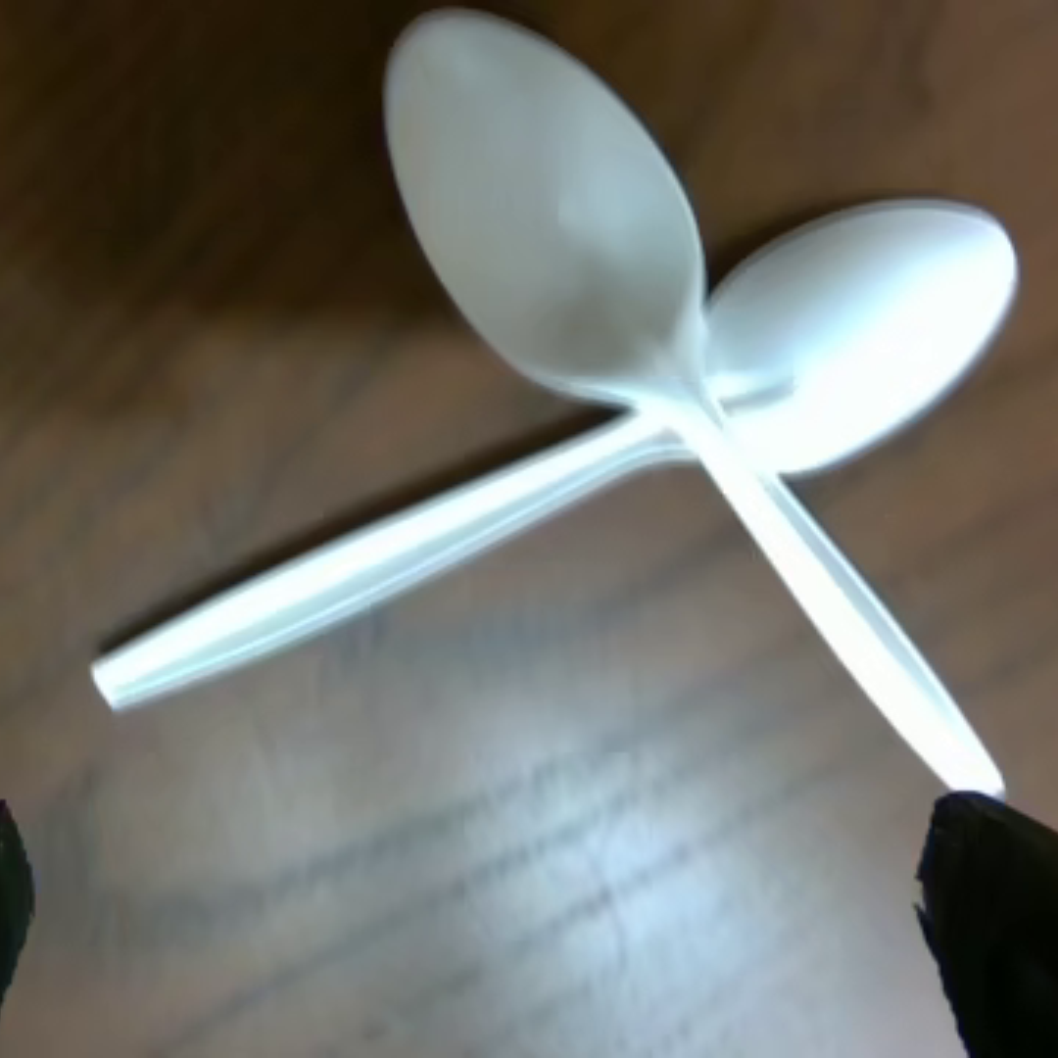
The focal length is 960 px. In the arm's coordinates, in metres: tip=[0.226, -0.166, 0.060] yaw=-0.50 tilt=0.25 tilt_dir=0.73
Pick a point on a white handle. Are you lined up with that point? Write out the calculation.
White handle: at (389, 556)
Going straight down, the gripper lands at: (421, 642)
Error right in the picture: about -0.006 m
Error up in the picture: about 0.016 m
Picture right, in the arm's axes = (cos(yaw), sin(yaw)) = (cos(-0.50), sin(-0.50)) = (0.878, -0.479)
Picture up, in the arm's axes = (-sin(yaw), cos(yaw)) = (0.479, 0.878)
Move = error right * picture right + error up * picture up = -0.006 * (0.878, -0.479) + 0.016 * (0.479, 0.878) = (0.002, 0.017) m
Target = tip + move = (0.226, -0.166) + (0.002, 0.017) = (0.228, -0.149) m
Length of the move = sqrt(0.002^2 + 0.017^2) = 0.017 m
Lined up (within 0.02 m)? 0.017 < 0.02, so yes
